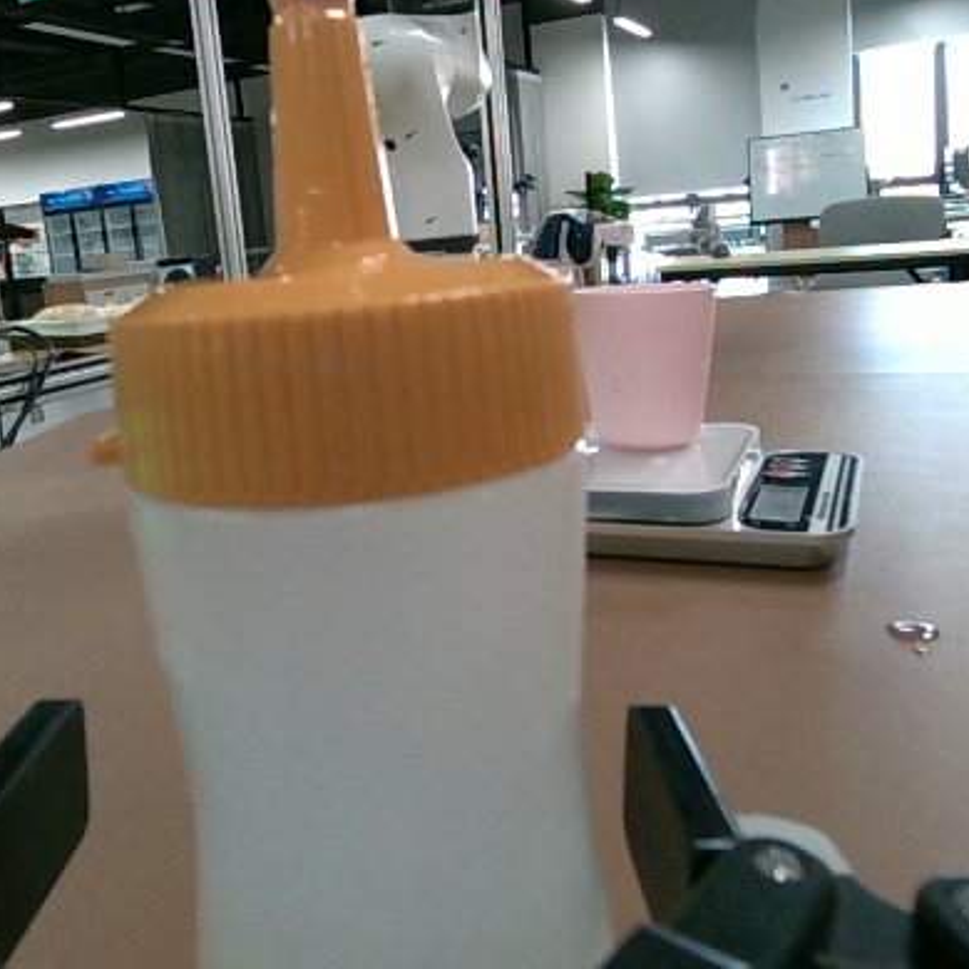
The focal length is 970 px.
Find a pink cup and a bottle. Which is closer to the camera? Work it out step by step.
Pink cup: at (647, 336), depth ~ 48.5 cm
Bottle: at (354, 421), depth ~ 8.7 cm
Compare the depths: 8.7 < 48.5
Closer: bottle
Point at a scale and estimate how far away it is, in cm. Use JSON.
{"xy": [716, 498], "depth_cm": 43.5}
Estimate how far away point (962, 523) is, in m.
0.467
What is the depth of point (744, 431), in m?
0.541
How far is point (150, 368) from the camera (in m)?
0.094
